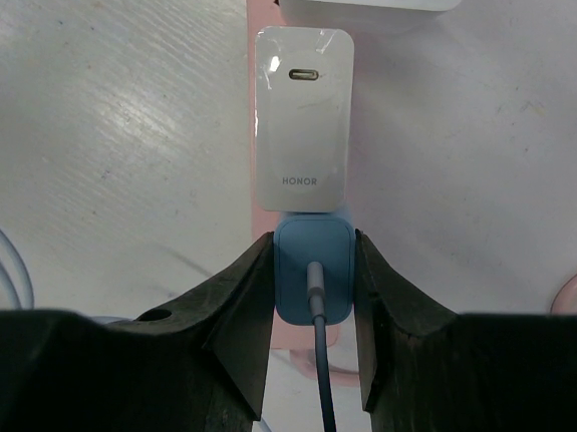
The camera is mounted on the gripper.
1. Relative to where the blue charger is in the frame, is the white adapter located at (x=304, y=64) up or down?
up
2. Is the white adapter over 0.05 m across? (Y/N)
N
